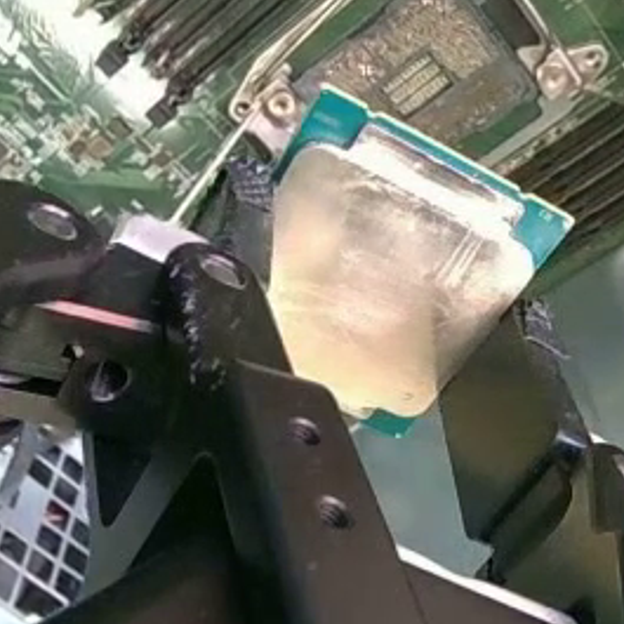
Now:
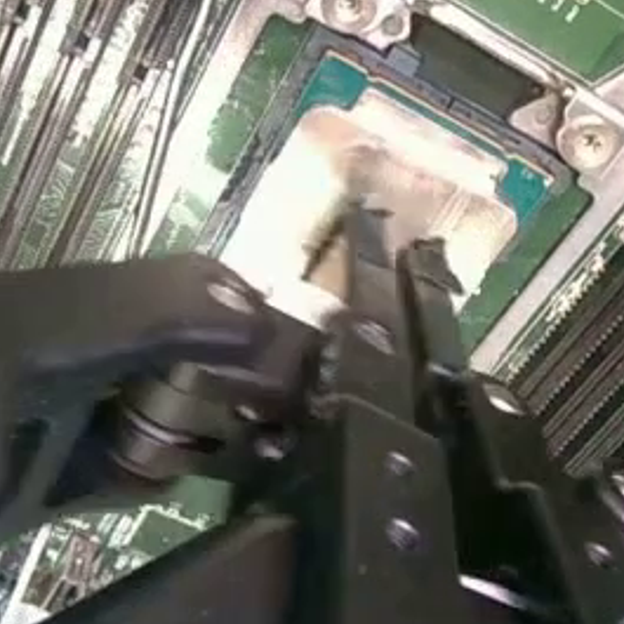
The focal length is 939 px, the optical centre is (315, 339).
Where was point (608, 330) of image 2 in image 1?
hidden
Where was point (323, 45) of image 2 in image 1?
out of view
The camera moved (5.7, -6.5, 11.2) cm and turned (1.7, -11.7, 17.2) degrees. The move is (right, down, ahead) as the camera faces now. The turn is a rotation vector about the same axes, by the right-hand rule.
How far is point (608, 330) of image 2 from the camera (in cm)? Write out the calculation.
In image 1: hidden, so can't triangulate
Depth ~ 18.1 cm
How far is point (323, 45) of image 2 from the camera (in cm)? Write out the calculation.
In image 1: out of view, so can't triangulate
Depth ~ 15.0 cm
